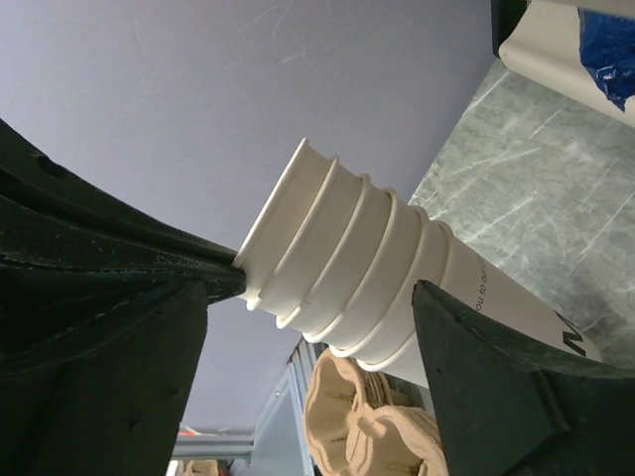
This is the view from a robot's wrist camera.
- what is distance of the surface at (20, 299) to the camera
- Depth: 0.120 m.
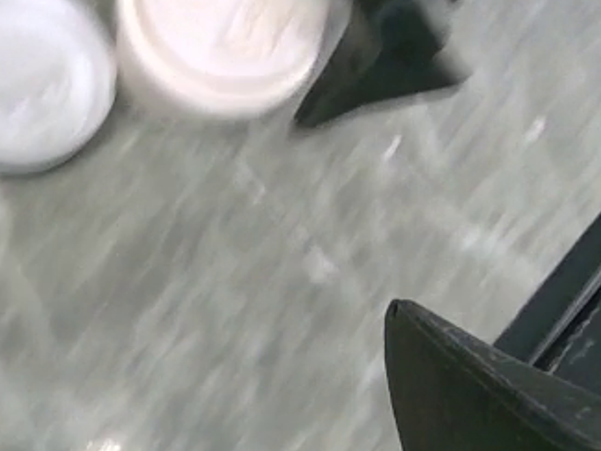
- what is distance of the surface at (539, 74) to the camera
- Depth: 0.500 m.
